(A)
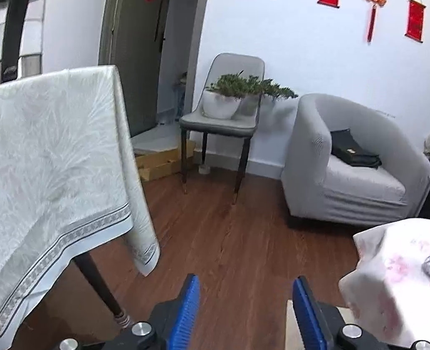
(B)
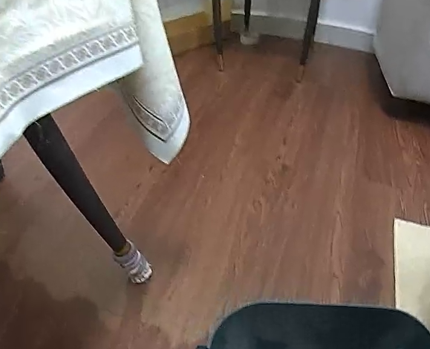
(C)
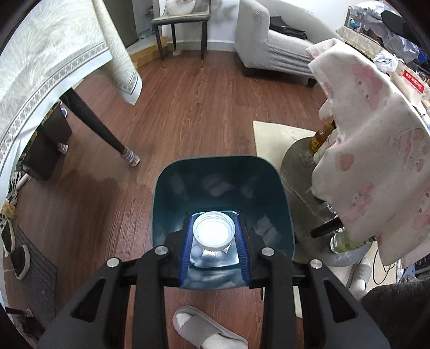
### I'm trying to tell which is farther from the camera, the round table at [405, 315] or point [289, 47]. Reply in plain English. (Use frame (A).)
The more distant is point [289, 47].

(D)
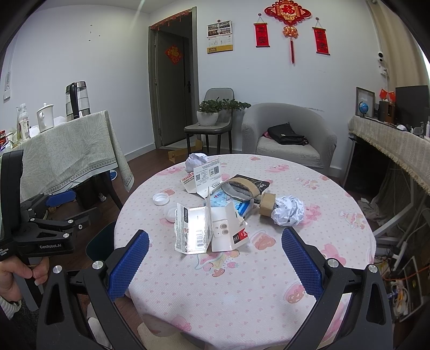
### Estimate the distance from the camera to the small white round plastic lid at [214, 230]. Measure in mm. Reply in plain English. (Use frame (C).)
Depth: 125 mm.

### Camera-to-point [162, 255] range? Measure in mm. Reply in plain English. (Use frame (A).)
Around 1008 mm.

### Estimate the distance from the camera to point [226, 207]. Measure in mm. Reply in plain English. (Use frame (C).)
521 mm or so.

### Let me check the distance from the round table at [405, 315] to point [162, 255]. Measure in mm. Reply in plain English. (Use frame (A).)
937 mm

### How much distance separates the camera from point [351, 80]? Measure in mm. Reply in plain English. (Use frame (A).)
Roughly 1436 mm from the viewpoint.

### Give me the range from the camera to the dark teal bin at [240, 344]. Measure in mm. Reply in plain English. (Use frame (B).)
Somewhere near 369 mm.

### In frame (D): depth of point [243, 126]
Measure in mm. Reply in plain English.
1058 mm from the camera.

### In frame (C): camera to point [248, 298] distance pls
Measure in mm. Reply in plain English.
I'd say 406 mm.

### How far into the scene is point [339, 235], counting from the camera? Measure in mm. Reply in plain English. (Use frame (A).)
Its depth is about 1223 mm.

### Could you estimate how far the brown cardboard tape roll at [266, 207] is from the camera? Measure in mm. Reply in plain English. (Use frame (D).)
About 227 mm.

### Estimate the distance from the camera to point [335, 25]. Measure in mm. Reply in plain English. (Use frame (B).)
Its depth is about 1555 mm.

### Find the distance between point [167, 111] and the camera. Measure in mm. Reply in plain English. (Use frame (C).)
That's 777 mm.

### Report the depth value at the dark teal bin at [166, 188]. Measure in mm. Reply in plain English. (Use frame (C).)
About 315 mm from the camera.

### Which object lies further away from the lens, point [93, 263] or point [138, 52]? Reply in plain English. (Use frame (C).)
Point [138, 52], it's more distant.

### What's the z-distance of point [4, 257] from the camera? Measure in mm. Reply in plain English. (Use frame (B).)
Approximately 770 mm.

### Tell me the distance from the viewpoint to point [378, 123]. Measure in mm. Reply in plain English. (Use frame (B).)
Point [378, 123] sits about 1091 mm away.

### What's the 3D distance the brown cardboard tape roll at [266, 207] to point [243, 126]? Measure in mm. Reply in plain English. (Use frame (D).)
I'd say 931 mm.

